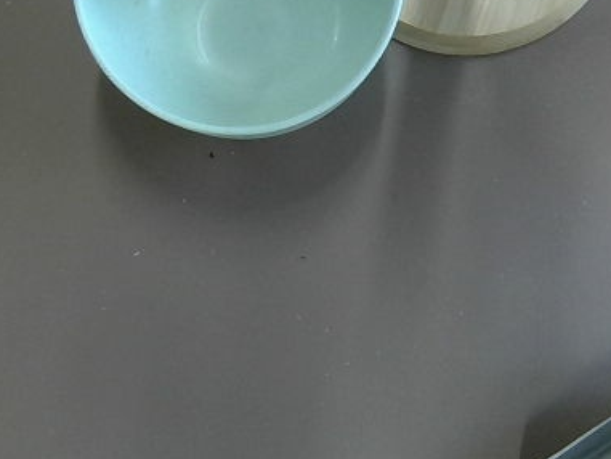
### Checking: how far is pixel 504,233 from my camera right now in cm?
34.2

### What's the range from the camera to pixel 352,402 in cm?
33.6

### Can you estimate how far pixel 214,66 is from pixel 388,308 in cm?
13.9

### how far away is pixel 566,422 from the camera in this shot
(Unit: cm)
32.7

### Tell me the distance between the camera and pixel 133,339. (Unit: cm)
34.8

### Tell me how far into the scene pixel 388,308 sits, measured from the camera. (Unit: cm)
34.1

### How far away from the viewer does pixel 214,66 sit in cm?
35.4

### how far away is pixel 316,336 from the camera in this shot
(Unit: cm)
34.2

